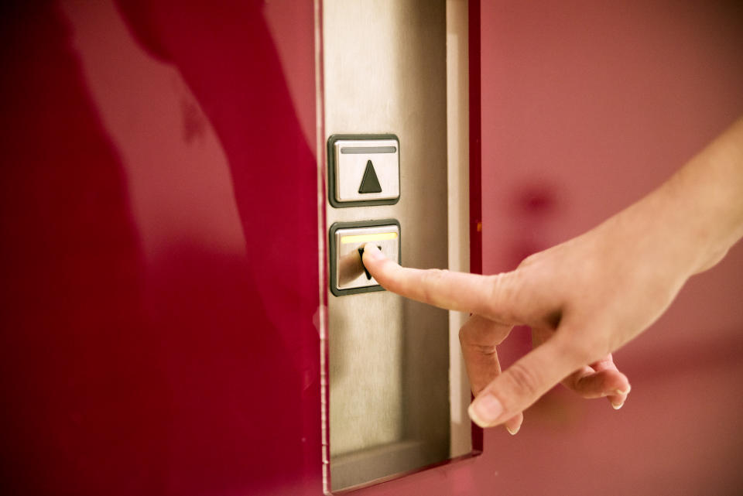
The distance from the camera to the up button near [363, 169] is 44.8 cm.
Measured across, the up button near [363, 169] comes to 3.6 cm.
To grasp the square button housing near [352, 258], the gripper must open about 3.8 cm.
